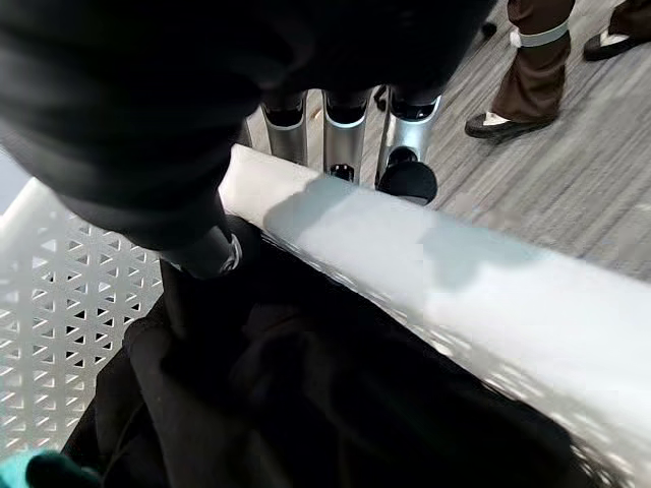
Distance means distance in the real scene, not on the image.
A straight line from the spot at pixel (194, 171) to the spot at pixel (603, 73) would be 1.394 m long.
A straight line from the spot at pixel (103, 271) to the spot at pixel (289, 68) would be 0.174 m long.
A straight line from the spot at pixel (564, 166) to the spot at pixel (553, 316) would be 1.112 m long.
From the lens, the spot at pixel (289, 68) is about 0.065 m away.
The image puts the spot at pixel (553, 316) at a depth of 0.069 m.
